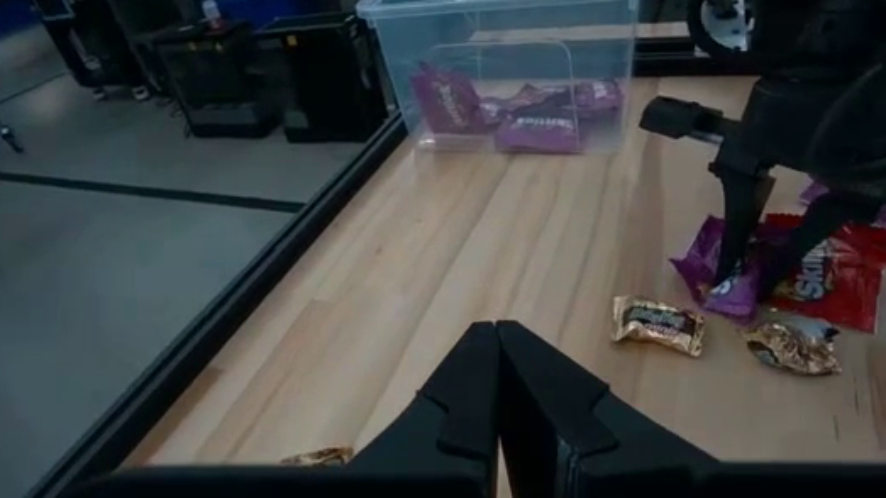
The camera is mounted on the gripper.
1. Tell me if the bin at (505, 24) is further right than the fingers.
Yes
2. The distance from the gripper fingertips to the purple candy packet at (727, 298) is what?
Roughly 273 millimetres
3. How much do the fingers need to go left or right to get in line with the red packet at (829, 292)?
219 millimetres right
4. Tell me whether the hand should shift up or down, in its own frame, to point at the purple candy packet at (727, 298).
Down
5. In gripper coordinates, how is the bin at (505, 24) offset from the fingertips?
44 millimetres right, 78 millimetres up and 392 millimetres forward
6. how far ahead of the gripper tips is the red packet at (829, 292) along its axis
Roughly 196 millimetres
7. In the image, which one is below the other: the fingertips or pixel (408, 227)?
The fingertips
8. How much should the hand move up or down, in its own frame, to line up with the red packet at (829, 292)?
76 millimetres down
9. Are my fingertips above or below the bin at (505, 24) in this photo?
Below
